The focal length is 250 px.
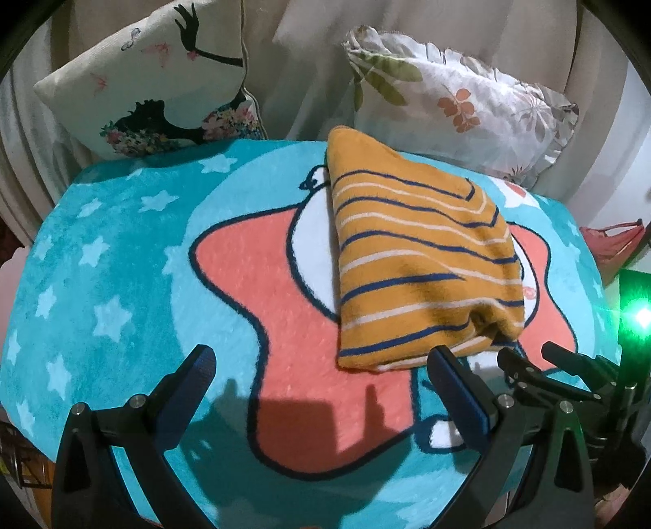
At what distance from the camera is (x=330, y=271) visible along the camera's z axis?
0.23 m

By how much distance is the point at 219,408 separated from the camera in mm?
162

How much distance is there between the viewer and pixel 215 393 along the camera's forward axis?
16.8 cm

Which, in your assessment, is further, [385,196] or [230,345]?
[385,196]

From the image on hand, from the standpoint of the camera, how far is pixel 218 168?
0.31 meters

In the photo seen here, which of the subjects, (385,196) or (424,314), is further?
(385,196)

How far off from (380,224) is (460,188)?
142 mm

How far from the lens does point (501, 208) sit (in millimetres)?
339

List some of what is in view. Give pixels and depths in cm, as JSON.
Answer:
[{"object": "small mustard-yellow knit garment", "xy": [411, 261], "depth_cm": 17.0}, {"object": "turquoise plush blanket", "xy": [122, 252], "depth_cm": 22.2}]

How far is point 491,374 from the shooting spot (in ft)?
0.63

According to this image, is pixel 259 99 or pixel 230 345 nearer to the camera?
pixel 230 345

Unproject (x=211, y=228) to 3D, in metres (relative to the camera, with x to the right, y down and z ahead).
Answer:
(-0.121, -0.049, 0.253)

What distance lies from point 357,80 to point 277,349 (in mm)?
361

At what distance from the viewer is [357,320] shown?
173 millimetres

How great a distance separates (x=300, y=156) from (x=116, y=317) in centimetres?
31.3

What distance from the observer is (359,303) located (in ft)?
0.57

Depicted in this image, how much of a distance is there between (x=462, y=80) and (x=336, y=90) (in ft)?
0.67

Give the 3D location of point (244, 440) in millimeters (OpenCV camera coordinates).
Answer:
(-58, 126, 151)
